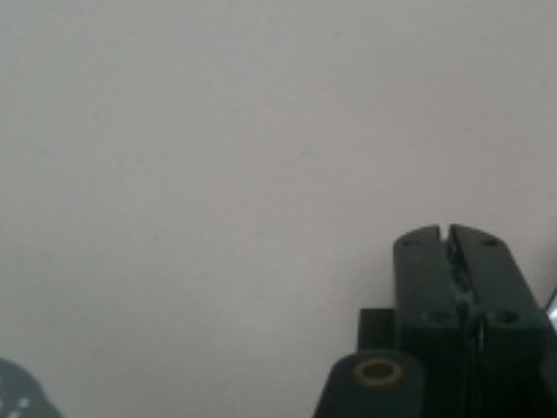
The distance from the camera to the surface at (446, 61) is 13.5 centimetres.
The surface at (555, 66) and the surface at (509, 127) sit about 1.9 centimetres from each other.
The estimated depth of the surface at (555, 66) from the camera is 12.6 centimetres.
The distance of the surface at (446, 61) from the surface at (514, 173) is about 3.2 centimetres.
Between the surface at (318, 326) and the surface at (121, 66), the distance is 8.5 centimetres.
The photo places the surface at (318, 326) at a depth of 11.9 centimetres.
